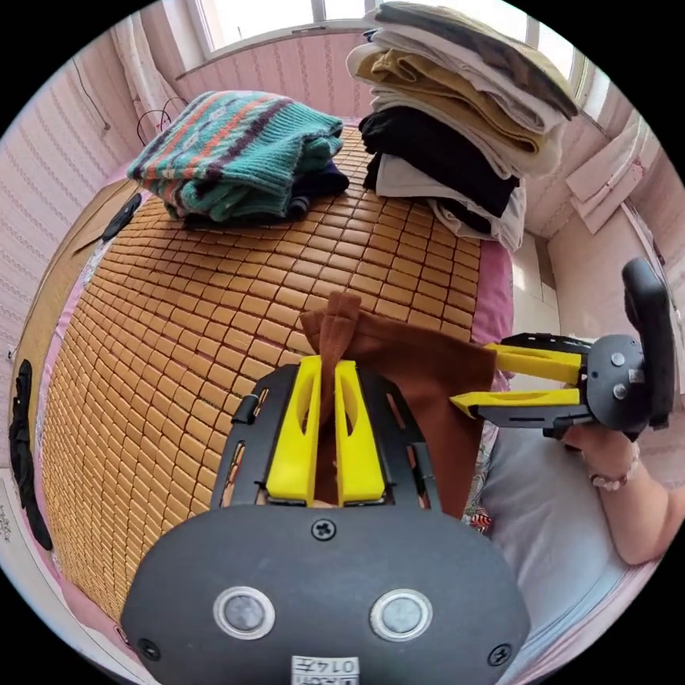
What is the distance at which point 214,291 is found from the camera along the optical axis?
0.907 ft

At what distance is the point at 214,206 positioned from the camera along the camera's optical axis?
9.55 inches

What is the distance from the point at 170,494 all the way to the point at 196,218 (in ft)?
1.436

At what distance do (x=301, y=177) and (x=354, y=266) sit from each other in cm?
16.7

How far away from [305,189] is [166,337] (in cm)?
30.0

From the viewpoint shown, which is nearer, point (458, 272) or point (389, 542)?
point (389, 542)

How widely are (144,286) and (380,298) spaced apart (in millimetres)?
404

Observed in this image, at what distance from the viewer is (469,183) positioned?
0.227 metres

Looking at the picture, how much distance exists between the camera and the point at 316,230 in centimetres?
29.7

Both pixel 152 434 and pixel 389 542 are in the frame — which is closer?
pixel 389 542

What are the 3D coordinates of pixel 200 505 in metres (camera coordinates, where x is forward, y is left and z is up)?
(0.187, 0.171, -0.195)

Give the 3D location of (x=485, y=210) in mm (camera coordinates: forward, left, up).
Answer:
(244, -201, 188)

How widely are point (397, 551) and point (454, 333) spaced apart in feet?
0.813

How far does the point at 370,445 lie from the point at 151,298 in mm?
412

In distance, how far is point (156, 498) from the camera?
188 mm

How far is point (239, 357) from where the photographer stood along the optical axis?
244mm

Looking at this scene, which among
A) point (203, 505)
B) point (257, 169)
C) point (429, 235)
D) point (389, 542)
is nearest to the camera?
point (389, 542)

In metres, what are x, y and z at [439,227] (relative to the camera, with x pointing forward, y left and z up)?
(0.295, -0.148, 0.175)

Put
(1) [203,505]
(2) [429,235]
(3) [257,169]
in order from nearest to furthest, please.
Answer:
(1) [203,505], (3) [257,169], (2) [429,235]

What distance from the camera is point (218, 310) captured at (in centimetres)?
26.6

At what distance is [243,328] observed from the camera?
0.836 feet

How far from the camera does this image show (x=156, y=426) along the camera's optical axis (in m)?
0.220

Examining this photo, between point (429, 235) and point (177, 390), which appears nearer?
point (177, 390)
